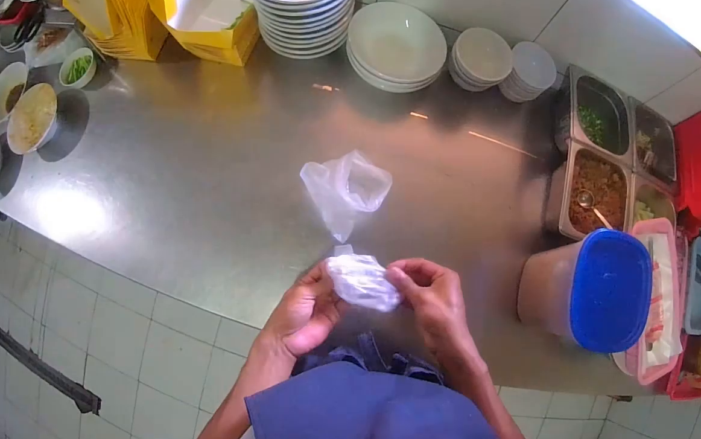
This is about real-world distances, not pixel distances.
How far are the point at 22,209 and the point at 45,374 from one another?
4.315 ft

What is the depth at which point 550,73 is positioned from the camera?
22.05 inches

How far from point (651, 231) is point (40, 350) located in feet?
7.40

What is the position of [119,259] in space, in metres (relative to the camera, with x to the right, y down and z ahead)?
(-0.402, 0.074, 0.554)

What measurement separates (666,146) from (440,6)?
591 millimetres

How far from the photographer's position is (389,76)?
0.58 m

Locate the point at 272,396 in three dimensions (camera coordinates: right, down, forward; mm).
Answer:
(-71, 164, 308)

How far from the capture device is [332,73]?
64.3cm

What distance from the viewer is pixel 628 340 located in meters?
0.41

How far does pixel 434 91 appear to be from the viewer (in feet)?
2.26

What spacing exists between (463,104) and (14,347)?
2.25 meters

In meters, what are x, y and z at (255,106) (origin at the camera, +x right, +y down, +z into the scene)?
(-0.167, -0.198, 0.615)

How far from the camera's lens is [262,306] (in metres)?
0.56

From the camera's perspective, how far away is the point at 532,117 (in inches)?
27.86

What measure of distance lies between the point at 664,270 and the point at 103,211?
1018mm

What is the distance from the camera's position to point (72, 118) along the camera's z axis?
1.926 feet

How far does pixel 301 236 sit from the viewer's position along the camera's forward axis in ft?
1.91

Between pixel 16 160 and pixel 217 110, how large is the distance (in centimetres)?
51.3
